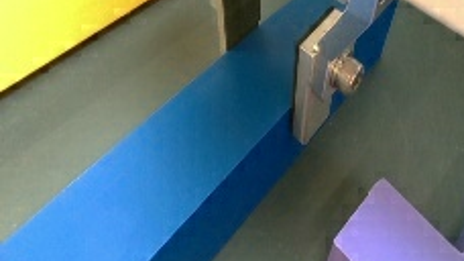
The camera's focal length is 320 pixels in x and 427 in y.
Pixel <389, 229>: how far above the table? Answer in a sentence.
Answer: It's 3.0 cm up.
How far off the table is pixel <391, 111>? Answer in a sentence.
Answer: It's 0.0 cm up.
